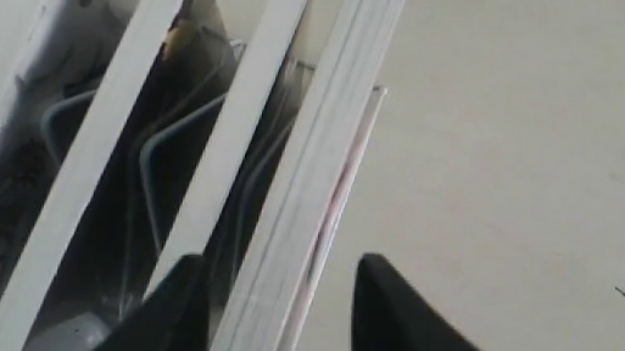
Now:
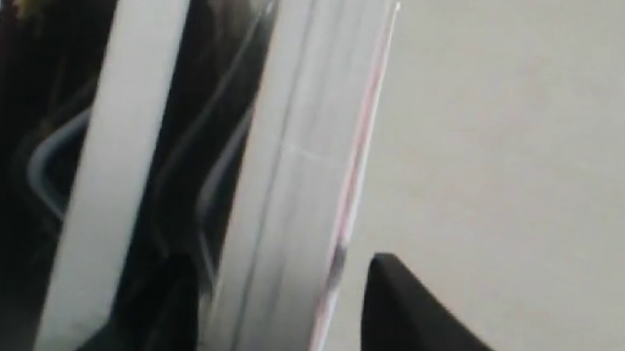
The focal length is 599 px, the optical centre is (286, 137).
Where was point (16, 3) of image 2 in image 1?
[164, 51]
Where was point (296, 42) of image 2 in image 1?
[323, 98]
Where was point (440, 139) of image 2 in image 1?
[409, 205]
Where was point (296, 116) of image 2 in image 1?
[316, 138]
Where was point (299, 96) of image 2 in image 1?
[319, 127]
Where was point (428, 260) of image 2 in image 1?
hidden
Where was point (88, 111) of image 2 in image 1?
[174, 125]
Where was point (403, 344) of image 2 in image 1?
on the gripper
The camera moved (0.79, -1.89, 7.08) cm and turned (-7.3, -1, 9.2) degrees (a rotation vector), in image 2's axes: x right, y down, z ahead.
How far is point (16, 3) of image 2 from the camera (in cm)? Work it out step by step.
In image 1: (164, 51)
Lens distortion: small
Without the rotation = (164, 51) rotated by (7.3, 1, -9.2) degrees = (153, -7)
Parallax in x = 153 - 16 = 137 px
Pixels from centre = 153 - 286 = -133 px
Depth = (focal length × move right - pixels from centre × move ahead) / parallax = (599 × 0.79 - (-133) × 7.08) / 137 = (473.21 - (-941.64)) / 137 = 1414.85 / 137 = 10.3 cm
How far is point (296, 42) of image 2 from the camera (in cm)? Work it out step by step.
In image 1: (323, 98)
Lens distortion: small
Without the rotation = (323, 98) rotated by (7.3, 1, -9.2) degrees = (321, 14)
Parallax in y = 14 - 42 = -28 px
Pixels from centre = 14 - 137 = -123 px
Depth = (focal length × move down - pixels from centre × move ahead) / parallax = (599 × (-1.89) - (-123) × 7.08) / (-28) = (-1132.11 - (-870.84)) / (-28) = -261.27 / (-28) = 9.3 cm
